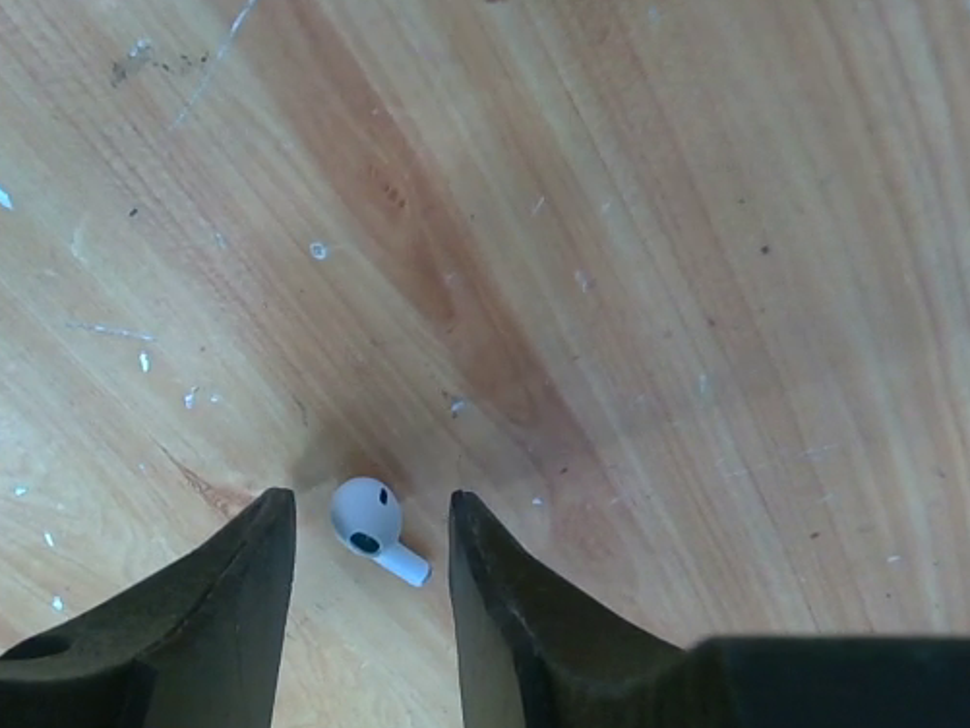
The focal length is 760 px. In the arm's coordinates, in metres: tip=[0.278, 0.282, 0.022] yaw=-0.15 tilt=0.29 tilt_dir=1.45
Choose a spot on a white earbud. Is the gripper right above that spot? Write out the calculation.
White earbud: at (366, 517)
Going straight down, the gripper lands at: (370, 506)
Error right in the image ≈ -0.001 m
Error up in the image ≈ -0.002 m
Image right, in the arm's axes = (cos(yaw), sin(yaw)) = (cos(-0.15), sin(-0.15)) = (0.989, -0.149)
Image up, in the arm's axes = (-sin(yaw), cos(yaw)) = (0.149, 0.989)
Move = error right * image right + error up * image up = -0.001 * (0.989, -0.149) + (-0.002) * (0.149, 0.989) = (-0.001, -0.002) m
New position = tip + move = (0.278, 0.282) + (-0.001, -0.002) = (0.277, 0.280) m
Length of the move = sqrt((-0.001)^2 + (-0.002)^2) = 0.002 m
Lined up (within 0.02 m)? 0.002 < 0.02, so yes
